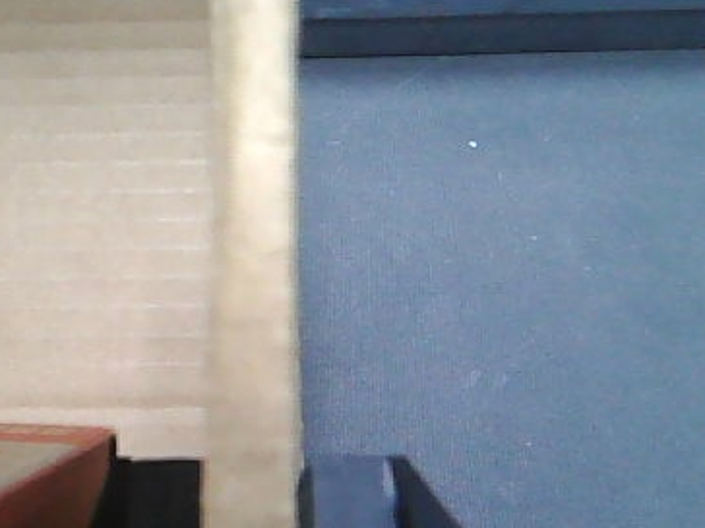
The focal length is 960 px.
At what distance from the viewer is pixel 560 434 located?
554mm

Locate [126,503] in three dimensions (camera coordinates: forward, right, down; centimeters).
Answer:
(9.4, -2.2, 2.4)

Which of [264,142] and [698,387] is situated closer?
[264,142]

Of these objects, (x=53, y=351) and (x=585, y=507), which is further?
(x=585, y=507)

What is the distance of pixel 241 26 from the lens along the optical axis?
0.079 metres

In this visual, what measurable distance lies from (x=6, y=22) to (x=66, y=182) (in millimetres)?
50

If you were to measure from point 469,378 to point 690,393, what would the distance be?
0.123 meters

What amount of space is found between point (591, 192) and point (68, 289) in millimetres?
460

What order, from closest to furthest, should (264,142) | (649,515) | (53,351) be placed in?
(264,142)
(53,351)
(649,515)

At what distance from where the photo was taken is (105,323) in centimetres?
25.9

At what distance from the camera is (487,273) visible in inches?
23.82

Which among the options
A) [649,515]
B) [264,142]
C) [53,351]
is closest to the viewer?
[264,142]

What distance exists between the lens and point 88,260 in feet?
0.855

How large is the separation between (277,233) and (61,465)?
0.111m

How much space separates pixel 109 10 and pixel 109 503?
202mm

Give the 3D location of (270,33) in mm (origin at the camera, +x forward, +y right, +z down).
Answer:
(79, -7, -19)

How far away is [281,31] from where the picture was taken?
0.260 feet

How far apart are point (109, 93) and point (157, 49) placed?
1.9 centimetres

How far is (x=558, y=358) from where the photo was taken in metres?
0.581

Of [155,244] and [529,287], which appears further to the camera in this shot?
[529,287]

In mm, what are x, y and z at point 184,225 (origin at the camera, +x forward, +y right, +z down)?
(267, -47, -11)

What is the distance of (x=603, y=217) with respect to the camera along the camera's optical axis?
0.640m

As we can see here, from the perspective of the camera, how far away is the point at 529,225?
0.632 meters
